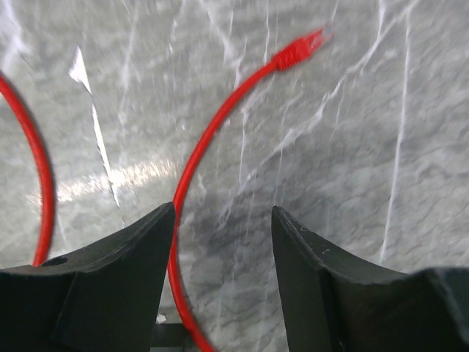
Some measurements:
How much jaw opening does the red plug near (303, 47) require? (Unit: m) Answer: I'd put it at 0.014 metres.
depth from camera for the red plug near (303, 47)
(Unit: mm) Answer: About 181 millimetres.
